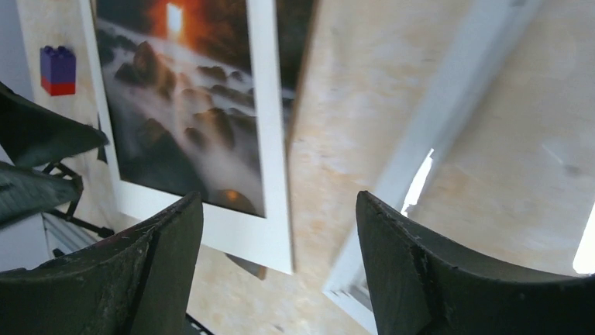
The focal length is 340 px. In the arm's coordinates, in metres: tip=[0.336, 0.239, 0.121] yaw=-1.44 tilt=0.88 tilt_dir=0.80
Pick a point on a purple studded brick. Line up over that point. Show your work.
Purple studded brick: at (56, 57)
Spot straight below the gripper: (372, 154)
Gap right in the picture ≈ -0.431 m
Gap up in the picture ≈ 0.075 m
Picture right, in the arm's axes = (cos(yaw), sin(yaw)) = (cos(-1.44), sin(-1.44)) = (0.130, -0.991)
Picture up, in the arm's axes = (-sin(yaw), cos(yaw)) = (0.991, 0.130)
Move = gap right * picture right + gap up * picture up = -0.431 * (0.130, -0.991) + 0.075 * (0.991, 0.130) = (0.018, 0.437) m
Goal = tip + move = (0.336, 0.239) + (0.018, 0.437) = (0.354, 0.676) m
Length of the move = sqrt(0.018^2 + 0.437^2) = 0.437 m
Lined up to begin with (within 0.02 m)? 0.437 >= 0.02, so no
